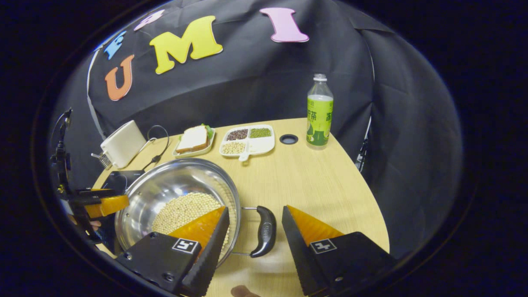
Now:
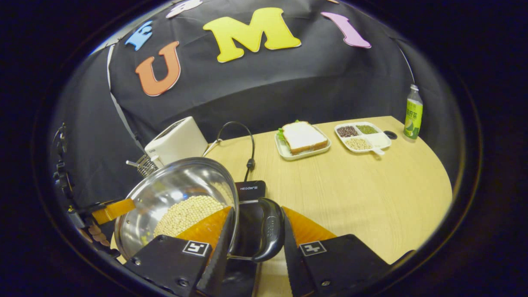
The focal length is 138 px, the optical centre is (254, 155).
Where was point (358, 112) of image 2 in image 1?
[286, 113]
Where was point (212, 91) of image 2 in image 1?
[151, 98]
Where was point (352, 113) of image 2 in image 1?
[277, 114]
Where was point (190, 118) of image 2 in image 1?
[132, 121]
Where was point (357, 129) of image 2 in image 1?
[249, 133]
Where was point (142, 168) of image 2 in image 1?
[102, 159]
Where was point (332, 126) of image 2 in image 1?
[229, 128]
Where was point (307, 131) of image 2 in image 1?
[198, 135]
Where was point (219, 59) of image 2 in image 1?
[156, 71]
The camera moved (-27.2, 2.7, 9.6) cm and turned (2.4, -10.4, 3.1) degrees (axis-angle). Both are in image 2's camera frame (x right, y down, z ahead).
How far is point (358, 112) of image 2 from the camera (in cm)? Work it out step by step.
In image 1: (286, 113)
Lens distortion: too large to triangulate
Depth by eye ≈ 50.5 cm
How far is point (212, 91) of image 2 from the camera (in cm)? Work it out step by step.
In image 1: (151, 98)
Lens distortion: too large to triangulate
Depth by eye ≈ 52.5 cm
